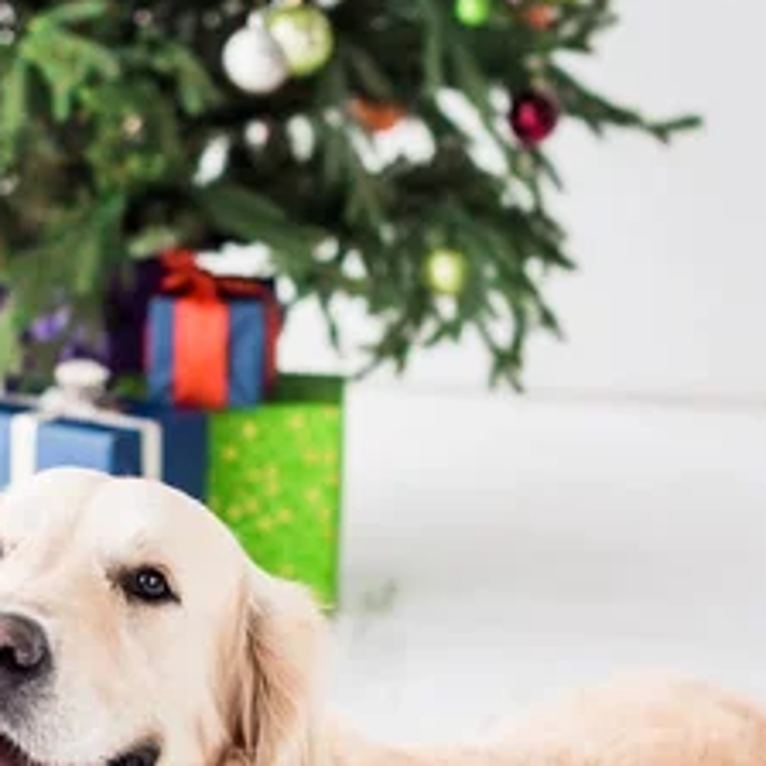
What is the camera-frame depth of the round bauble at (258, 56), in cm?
365.6
